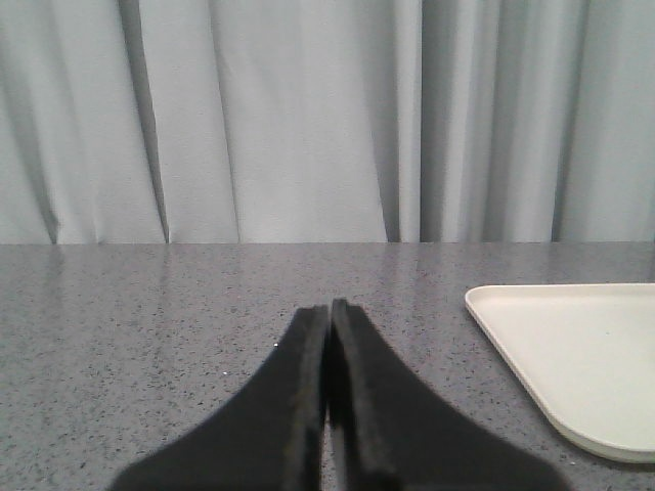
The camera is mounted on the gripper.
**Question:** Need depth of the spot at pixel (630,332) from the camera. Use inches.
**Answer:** 15.3

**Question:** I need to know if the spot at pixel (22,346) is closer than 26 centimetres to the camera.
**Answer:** no

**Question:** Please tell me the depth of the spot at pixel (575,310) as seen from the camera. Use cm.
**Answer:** 43.0

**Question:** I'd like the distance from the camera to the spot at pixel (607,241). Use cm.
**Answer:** 64.7

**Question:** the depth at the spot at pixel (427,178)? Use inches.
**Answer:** 25.7

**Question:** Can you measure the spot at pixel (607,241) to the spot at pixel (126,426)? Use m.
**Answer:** 0.598

